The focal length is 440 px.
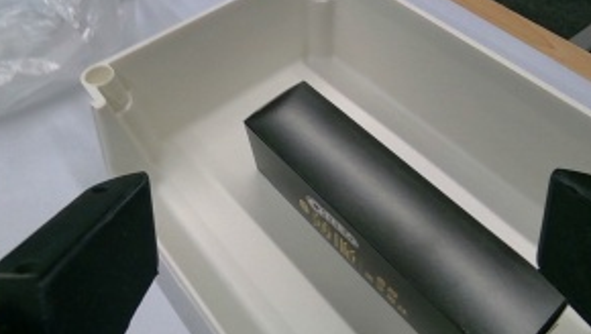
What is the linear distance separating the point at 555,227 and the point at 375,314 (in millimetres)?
177

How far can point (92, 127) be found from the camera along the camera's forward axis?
0.34 meters

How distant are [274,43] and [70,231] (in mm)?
290

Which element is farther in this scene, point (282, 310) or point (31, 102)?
point (31, 102)

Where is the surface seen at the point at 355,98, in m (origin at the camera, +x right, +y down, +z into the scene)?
(0.047, -0.053, 0.342)

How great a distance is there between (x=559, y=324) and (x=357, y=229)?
5.19 inches

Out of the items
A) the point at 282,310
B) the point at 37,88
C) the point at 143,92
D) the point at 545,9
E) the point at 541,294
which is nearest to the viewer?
the point at 541,294

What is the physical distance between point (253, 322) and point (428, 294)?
102 mm

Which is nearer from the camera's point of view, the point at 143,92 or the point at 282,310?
the point at 282,310

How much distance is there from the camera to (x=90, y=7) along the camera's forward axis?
0.30m

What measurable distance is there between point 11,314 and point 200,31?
255mm

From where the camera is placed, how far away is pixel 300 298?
255 mm

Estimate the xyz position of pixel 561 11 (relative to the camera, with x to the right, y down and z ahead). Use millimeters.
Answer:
(927, -544, 1501)

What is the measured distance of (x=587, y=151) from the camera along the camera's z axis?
0.23 metres

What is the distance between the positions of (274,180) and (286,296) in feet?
0.24

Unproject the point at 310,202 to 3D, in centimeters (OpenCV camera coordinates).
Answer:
(0.9, 2.0, 25.1)

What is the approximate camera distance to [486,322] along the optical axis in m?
0.18

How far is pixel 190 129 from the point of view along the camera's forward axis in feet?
1.08

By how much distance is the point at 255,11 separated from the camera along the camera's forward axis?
0.31 meters

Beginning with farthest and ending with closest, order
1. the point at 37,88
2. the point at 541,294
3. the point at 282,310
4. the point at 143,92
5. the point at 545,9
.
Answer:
the point at 545,9, the point at 37,88, the point at 143,92, the point at 282,310, the point at 541,294

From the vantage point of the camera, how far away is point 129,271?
8.0 cm

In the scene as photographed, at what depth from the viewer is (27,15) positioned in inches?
16.66

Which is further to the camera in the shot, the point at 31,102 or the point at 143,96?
the point at 31,102
